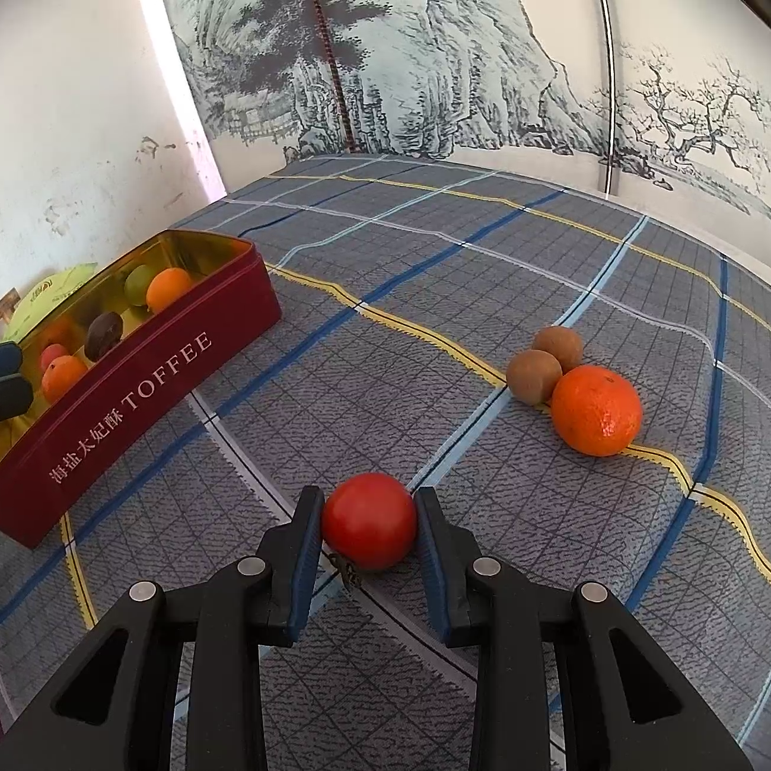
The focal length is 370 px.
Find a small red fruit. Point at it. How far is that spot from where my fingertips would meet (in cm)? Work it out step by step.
Where the fingertips would meet: at (368, 502), depth ≈ 12.9 cm
Small red fruit: at (369, 518), depth ≈ 10.3 cm
Forward = object depth − fingertip depth = 10.3 − 12.9 = -2.6 cm
Right of the fingertips ≈ 0.0 cm
Down from the fingertips ≈ -0.3 cm
Total distance = √(forward² + right² + down²) = √((-2.6)² + 0.0² + (-0.3)²) = 2.6 cm
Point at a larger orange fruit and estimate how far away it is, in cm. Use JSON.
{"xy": [596, 408], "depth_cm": 11.0}
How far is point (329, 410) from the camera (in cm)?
16.7
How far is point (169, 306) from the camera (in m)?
0.162
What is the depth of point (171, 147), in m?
0.764
